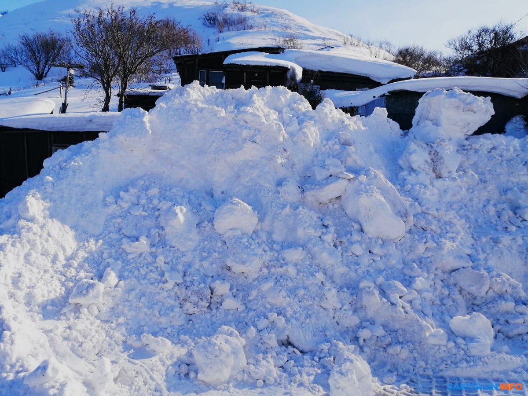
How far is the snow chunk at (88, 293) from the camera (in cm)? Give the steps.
Opposite edges: (71, 292), (103, 292)
Actual span: about 31.5 cm
Span in pixels = 103 - 71 = 32 px
Focal length: about 390 px
Distance = focal length * actual span / span in pixels = 390 * 31.5 / 32 = 383.9 cm
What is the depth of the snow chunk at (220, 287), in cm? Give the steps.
Opposite edges: (209, 286), (230, 286)
Actual span: about 22.8 cm
Span in pixels = 230 - 209 = 21 px
Distance = focal length * actual span / span in pixels = 390 * 22.8 / 21 = 423.4 cm
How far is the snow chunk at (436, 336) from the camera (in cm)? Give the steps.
Opposite edges: (427, 336), (447, 337)
Actual span: about 20.9 cm
Span in pixels = sqrt((447 - 427)^2 + (337 - 336)^2) = 20 px
Distance = focal length * actual span / span in pixels = 390 * 20.9 / 20 = 407.5 cm
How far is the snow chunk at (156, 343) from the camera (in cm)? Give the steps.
Opposite edges: (141, 340), (172, 347)
Actual span: about 30.2 cm
Span in pixels = sqrt((172 - 141)^2 + (347 - 340)^2) = 32 px
Distance = focal length * actual span / span in pixels = 390 * 30.2 / 32 = 368.1 cm
